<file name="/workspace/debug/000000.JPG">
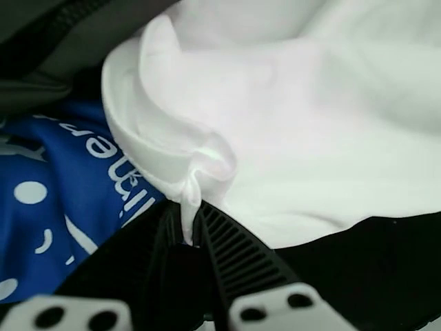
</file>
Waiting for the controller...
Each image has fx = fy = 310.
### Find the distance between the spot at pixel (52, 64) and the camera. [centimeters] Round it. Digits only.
12

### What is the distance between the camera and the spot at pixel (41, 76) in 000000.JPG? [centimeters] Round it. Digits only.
12

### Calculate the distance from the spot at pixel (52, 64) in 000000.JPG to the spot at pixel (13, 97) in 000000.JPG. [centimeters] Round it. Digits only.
2

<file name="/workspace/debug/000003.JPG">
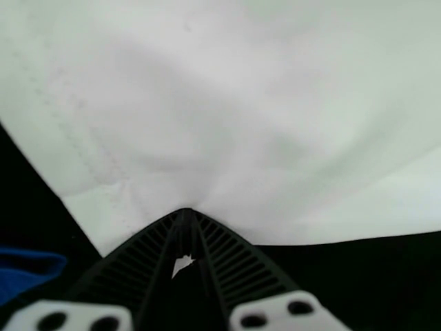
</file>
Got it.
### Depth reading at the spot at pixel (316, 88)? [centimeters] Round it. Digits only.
12

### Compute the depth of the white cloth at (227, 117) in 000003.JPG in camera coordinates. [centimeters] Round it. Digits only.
12

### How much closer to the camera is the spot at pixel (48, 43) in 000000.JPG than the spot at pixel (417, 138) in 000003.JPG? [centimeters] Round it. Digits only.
2

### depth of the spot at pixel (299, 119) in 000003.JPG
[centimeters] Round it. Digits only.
12

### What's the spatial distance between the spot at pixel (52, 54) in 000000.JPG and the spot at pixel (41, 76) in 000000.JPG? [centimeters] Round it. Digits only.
1

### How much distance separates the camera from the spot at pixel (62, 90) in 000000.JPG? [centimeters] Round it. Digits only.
13

